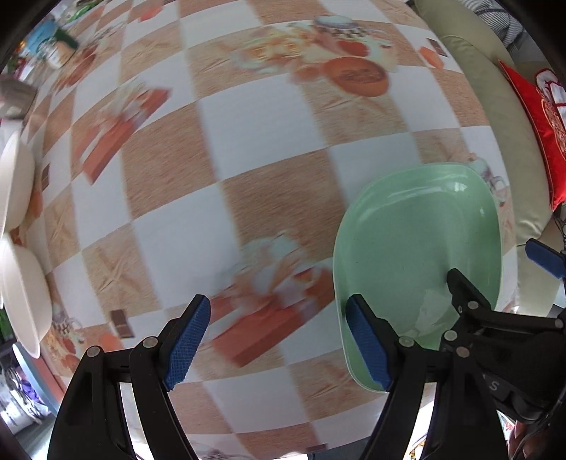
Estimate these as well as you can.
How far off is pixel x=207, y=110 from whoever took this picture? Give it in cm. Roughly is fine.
12 cm or so.

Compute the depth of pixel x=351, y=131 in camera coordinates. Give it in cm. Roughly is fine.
12 cm, roughly.

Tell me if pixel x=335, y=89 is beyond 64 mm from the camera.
yes

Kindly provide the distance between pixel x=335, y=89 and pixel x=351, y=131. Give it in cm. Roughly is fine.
It comes to 3 cm.

